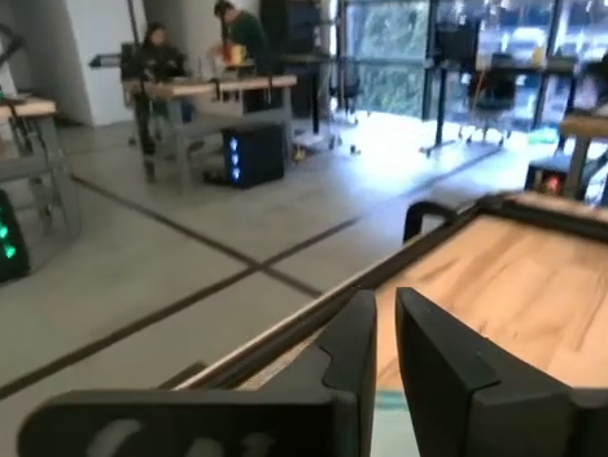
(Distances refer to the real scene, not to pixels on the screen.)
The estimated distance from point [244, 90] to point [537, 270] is 3.42 m.
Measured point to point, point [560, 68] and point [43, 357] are 3.95 m apart.
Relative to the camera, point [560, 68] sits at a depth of 3.26 m.
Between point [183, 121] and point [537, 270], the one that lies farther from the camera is point [183, 121].
